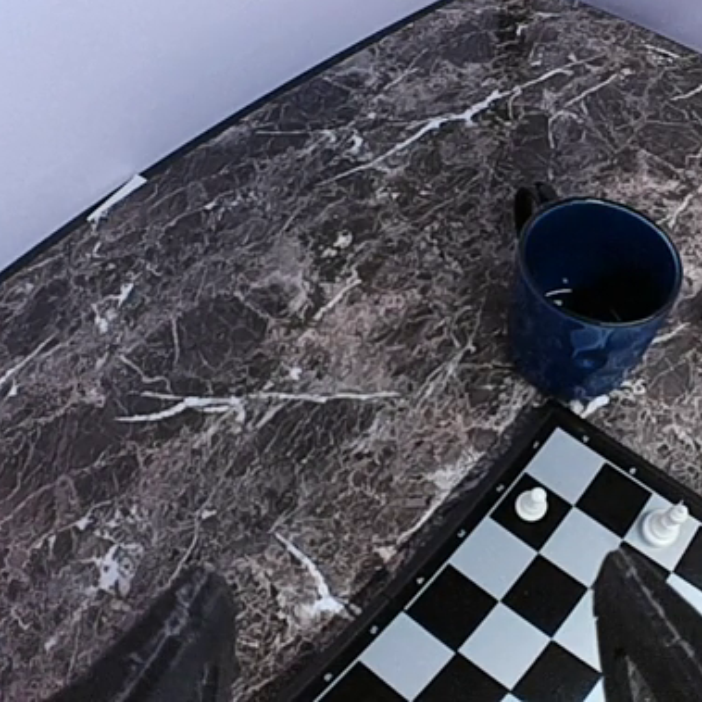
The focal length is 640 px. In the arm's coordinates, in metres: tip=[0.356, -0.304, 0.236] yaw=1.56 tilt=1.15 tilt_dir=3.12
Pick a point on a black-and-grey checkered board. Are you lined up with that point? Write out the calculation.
Black-and-grey checkered board: at (488, 623)
Going straight down, the gripper lands at: (408, 684)
Gap right in the image ≈ 0.038 m
Gap up in the image ≈ 0.029 m
Image right, in the arm's axes = (cos(yaw), sin(yaw)) = (cos(1.56), sin(1.56)) = (0.011, 1.000)
Image up, in the arm's axes = (-sin(yaw), cos(yaw)) = (-1.000, 0.011)
Move = gap right · image right + gap up · image up = 0.038 · (0.011, 1.000) + 0.029 · (-1.000, 0.011) = (-0.029, 0.038) m
Goal = tip + move = (0.356, -0.304) + (-0.029, 0.038) = (0.327, -0.266) m
Distance to move = √((-0.029)² + 0.038²) = 0.048 m
Lined up (within 0.02 m)? 0.048 ≥ 0.02, so no
